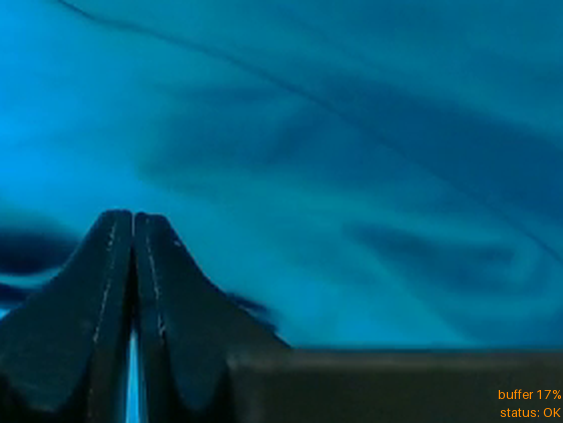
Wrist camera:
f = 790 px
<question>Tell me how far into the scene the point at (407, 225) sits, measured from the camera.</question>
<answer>163 mm</answer>
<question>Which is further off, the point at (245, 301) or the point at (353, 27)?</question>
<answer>The point at (245, 301)</answer>
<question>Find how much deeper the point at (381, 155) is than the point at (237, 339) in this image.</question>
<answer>63 mm</answer>
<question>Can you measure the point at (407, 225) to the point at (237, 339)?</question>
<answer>81 mm</answer>
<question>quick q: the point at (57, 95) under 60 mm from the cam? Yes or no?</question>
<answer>No</answer>
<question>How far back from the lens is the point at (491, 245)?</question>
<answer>164 mm</answer>
